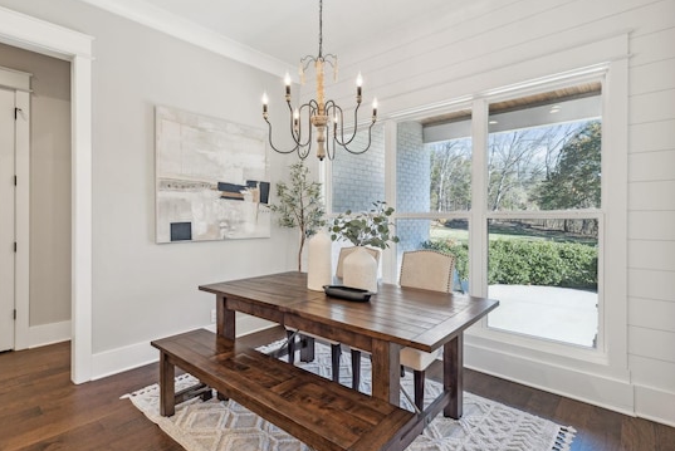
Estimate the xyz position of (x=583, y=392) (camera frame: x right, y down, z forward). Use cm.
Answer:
(170, 115, 237)

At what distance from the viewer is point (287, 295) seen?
2208mm

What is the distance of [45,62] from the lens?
3647 millimetres

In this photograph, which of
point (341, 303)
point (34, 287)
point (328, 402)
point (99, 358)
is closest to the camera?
point (328, 402)

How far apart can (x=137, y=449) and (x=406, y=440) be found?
1477 mm

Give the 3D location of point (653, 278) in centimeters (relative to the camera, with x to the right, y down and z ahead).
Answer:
(199, 33, 214)

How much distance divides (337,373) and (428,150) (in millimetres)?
2171

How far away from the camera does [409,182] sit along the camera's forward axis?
3532 millimetres

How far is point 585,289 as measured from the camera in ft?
8.08

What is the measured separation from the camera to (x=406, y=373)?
2.88 m

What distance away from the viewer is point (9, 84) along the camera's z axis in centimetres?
340

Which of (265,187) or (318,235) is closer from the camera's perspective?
(318,235)

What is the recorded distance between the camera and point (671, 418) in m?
2.06

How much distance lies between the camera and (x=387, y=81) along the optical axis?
137 inches

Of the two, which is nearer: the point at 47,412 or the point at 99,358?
the point at 47,412

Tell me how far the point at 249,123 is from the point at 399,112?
1621 millimetres

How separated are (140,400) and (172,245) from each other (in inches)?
52.0

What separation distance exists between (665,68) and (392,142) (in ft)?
6.94

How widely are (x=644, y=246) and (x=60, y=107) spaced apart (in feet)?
17.2

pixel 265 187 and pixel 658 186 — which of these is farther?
pixel 265 187

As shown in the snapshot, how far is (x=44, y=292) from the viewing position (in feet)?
12.1

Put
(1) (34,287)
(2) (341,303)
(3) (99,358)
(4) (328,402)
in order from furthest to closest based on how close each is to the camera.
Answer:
(1) (34,287) > (3) (99,358) > (2) (341,303) > (4) (328,402)

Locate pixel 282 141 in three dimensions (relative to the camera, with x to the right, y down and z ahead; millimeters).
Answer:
(-660, -1022, 4248)
